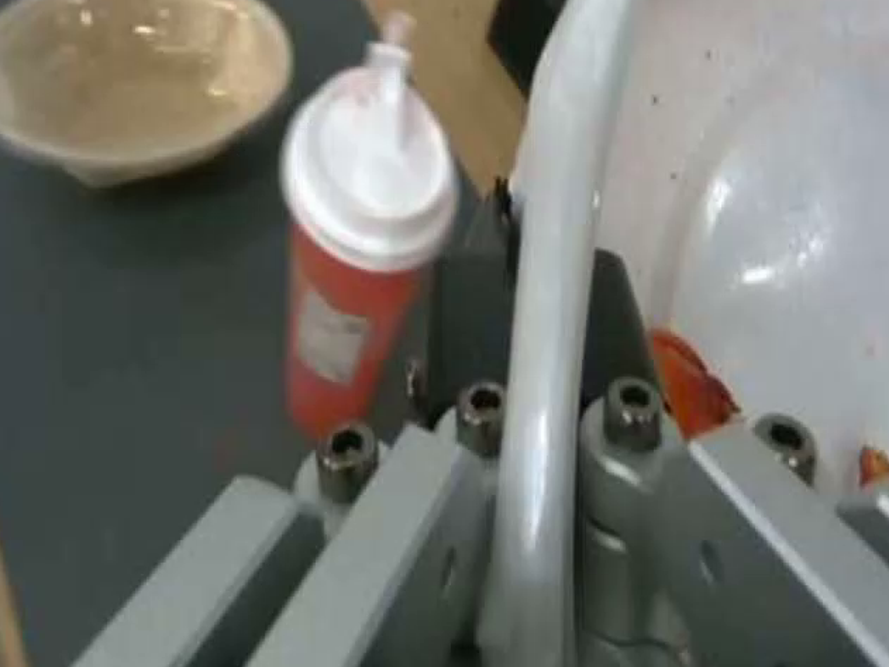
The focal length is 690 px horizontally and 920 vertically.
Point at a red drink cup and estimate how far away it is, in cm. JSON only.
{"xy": [368, 169], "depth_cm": 33.7}
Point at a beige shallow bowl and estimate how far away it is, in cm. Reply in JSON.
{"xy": [114, 75], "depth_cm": 52.6}
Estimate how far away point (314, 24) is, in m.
0.664
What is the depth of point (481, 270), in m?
0.126
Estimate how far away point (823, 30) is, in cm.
17.1
